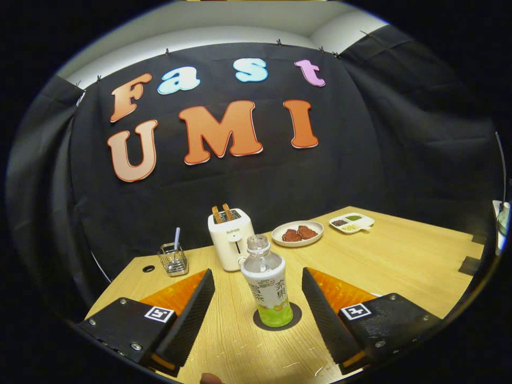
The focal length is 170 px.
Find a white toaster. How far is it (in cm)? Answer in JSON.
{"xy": [231, 238], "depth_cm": 41.2}
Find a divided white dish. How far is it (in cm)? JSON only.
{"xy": [351, 222], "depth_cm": 56.9}
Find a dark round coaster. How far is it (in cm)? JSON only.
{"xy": [297, 314], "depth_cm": 24.4}
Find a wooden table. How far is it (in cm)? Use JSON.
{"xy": [392, 267], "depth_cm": 28.1}
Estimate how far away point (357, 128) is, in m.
0.84
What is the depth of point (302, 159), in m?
0.77
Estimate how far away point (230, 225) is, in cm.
41.6
